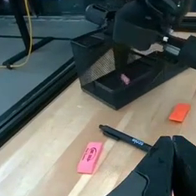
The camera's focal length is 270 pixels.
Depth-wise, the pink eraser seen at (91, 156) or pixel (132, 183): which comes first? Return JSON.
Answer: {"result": "pixel (132, 183)"}
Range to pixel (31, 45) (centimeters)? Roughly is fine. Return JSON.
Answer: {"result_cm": 312}
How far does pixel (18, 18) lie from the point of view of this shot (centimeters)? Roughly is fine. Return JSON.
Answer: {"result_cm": 285}
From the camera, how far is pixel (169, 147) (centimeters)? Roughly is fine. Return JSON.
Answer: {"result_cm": 9}
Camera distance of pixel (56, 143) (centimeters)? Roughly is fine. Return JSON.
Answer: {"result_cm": 40}
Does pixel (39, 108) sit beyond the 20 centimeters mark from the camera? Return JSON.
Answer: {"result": true}
